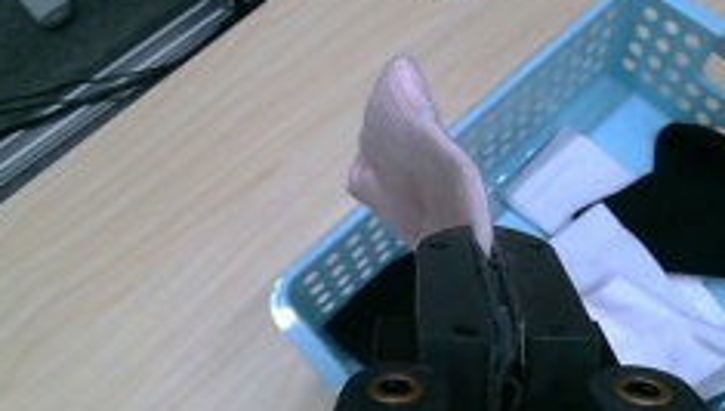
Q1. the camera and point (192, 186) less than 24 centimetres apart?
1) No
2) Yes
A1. 1

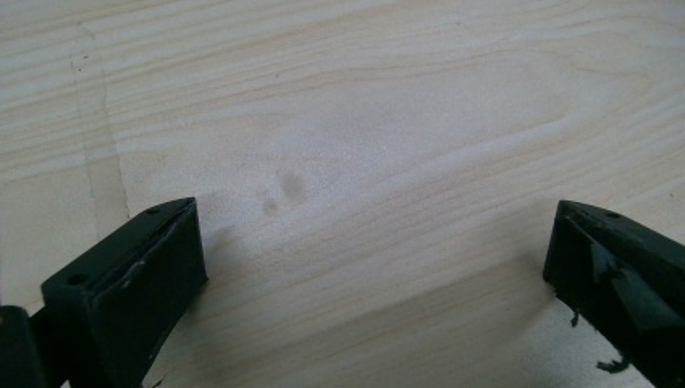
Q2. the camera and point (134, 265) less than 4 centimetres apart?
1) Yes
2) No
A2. 2

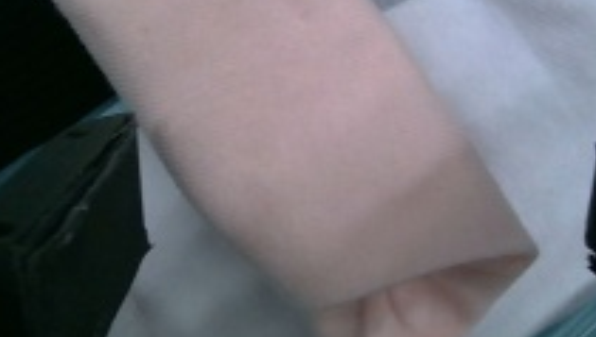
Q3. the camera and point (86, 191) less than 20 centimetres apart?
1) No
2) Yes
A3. 2

